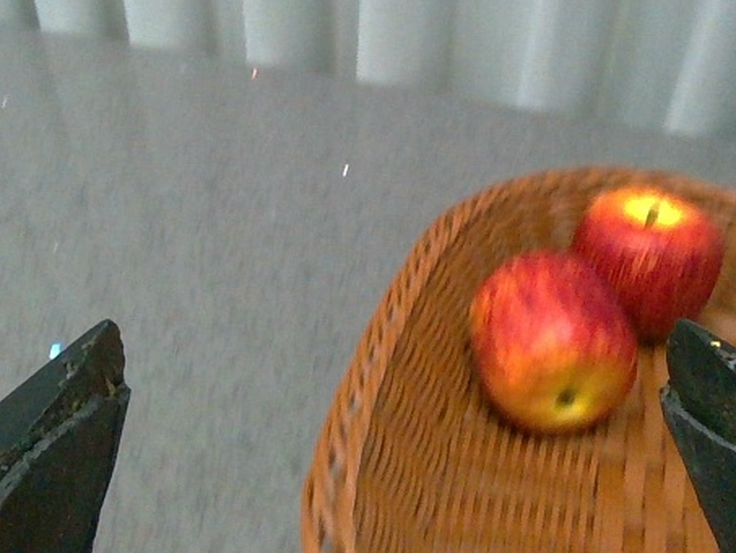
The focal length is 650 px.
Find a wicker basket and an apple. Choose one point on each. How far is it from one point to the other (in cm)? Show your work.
Wicker basket: pixel (421, 483), depth ≈ 26.7 cm
Apple: pixel (551, 334), depth ≈ 25.6 cm
Gap in the image plane ≈ 8.1 cm
Depth gap = 26.7 - 25.6 = 1.1 cm
Total distance = sqrt(gap in the image plane^2 + depth gap^2) = sqrt(8.1^2 + 1.1^2) = 8.2 cm
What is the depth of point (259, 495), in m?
0.282
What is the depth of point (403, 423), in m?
0.263
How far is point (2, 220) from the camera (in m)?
0.471
